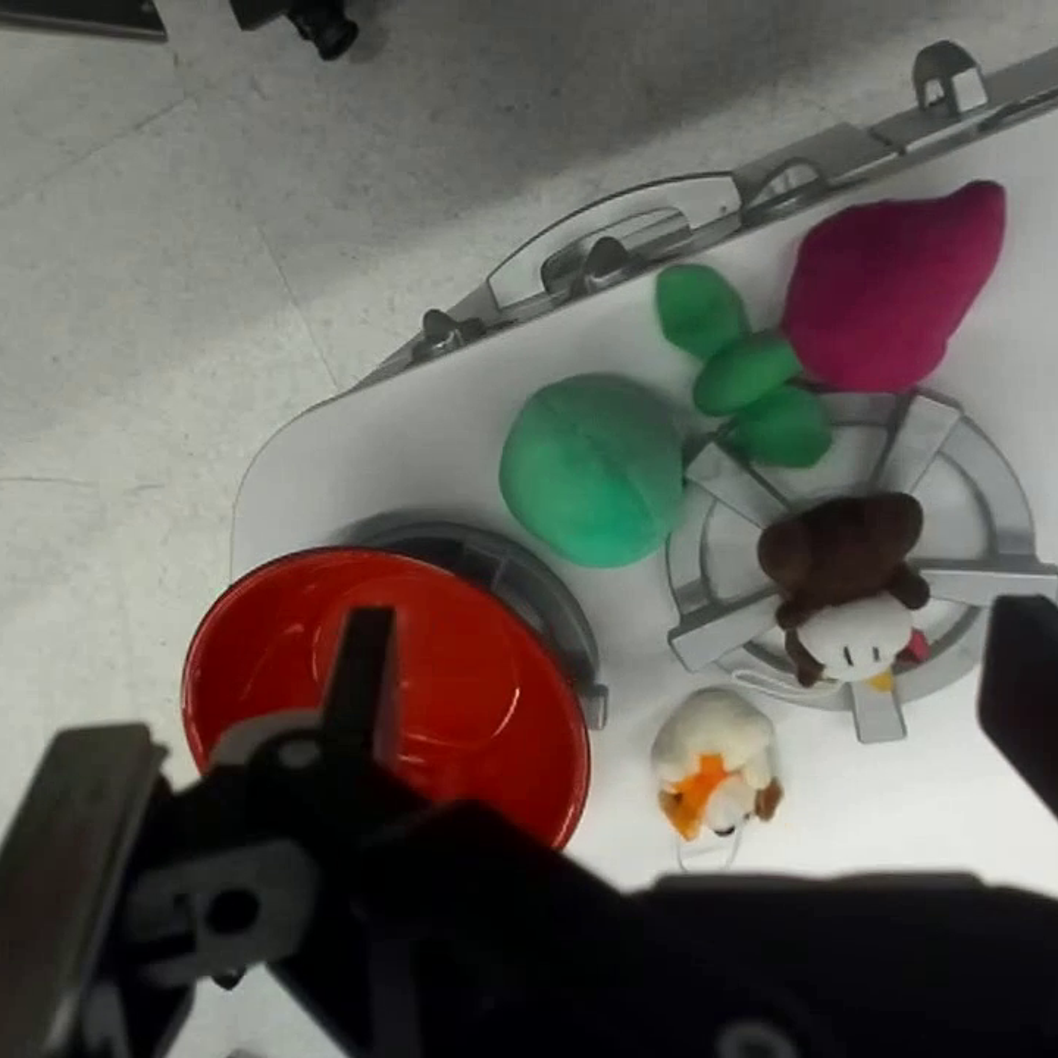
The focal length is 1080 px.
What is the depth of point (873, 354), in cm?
34.6
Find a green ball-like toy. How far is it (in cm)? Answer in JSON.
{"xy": [591, 475], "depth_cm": 37.2}
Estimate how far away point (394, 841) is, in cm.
9.5
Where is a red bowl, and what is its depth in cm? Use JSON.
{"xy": [492, 739], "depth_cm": 45.6}
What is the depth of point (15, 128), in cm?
87.4
